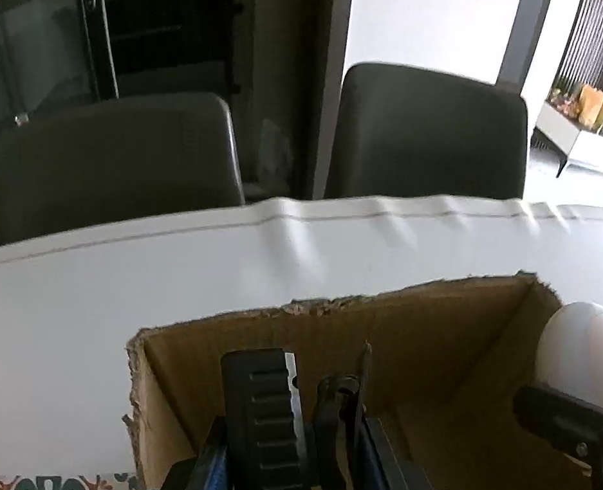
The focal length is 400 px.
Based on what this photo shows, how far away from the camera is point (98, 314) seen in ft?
1.147

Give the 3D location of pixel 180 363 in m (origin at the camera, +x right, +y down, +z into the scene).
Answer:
(-0.059, 0.056, 0.180)

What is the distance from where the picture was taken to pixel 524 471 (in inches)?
8.59

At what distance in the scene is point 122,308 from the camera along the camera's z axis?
1.172ft

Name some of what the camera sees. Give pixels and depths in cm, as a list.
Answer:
- white table (44,316): 34.3 cm
- open cardboard box (454,343): 24.0 cm

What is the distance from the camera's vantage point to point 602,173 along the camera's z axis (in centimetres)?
224.0

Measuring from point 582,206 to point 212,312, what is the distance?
639 millimetres

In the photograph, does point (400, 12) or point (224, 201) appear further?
point (400, 12)

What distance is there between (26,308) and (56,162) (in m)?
0.198

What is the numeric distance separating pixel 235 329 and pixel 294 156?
1523 millimetres

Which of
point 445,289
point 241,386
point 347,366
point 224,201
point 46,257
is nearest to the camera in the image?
point 241,386

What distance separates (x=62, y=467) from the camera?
23.7cm

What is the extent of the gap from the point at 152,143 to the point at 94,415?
0.323 metres

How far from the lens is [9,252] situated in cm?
40.9

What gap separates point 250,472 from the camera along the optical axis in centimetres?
8.7

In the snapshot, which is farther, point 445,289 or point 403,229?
point 403,229

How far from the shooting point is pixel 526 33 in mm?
2292

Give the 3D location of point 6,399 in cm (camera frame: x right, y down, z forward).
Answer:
(-27.7, 12.7, 27.3)
